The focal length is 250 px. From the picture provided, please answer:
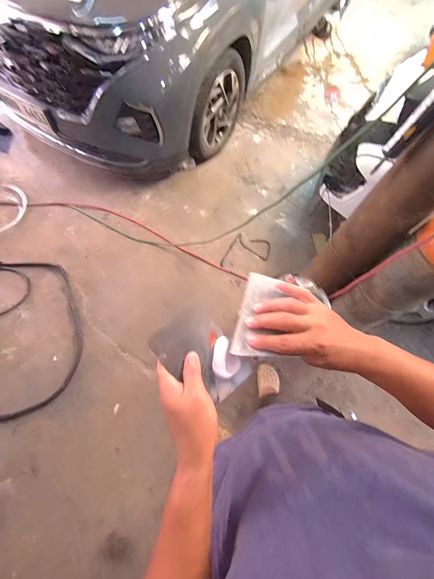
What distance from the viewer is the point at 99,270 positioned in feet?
5.491

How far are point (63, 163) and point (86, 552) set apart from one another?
99.74 inches

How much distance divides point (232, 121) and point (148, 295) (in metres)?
1.675

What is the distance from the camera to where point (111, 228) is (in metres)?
1.809

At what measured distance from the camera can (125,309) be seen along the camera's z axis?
157.7 centimetres

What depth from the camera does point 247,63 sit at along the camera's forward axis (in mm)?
1910

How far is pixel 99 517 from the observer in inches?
47.06

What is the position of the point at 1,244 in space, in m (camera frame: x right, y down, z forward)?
(-1.471, -0.307, 1.729)

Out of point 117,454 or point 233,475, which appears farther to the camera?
point 117,454

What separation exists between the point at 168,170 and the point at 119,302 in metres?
1.161

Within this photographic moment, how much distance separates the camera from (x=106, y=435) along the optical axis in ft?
4.306

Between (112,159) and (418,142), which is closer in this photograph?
(418,142)

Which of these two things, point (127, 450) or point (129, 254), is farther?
point (129, 254)

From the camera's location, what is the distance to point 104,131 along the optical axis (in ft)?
5.538

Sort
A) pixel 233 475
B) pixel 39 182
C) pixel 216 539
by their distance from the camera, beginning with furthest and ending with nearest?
pixel 39 182 > pixel 233 475 > pixel 216 539

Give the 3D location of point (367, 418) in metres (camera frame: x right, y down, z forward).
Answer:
(0.831, 0.713, 1.400)

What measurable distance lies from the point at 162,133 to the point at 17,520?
7.147 ft

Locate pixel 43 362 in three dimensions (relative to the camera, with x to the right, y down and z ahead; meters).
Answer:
(-1.009, 0.426, 1.474)

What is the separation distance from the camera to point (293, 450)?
352mm

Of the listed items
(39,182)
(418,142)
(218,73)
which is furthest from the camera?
(39,182)

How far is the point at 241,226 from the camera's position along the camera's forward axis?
1906mm

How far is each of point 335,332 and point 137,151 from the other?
1.886m

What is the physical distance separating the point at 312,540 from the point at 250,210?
1.949 metres
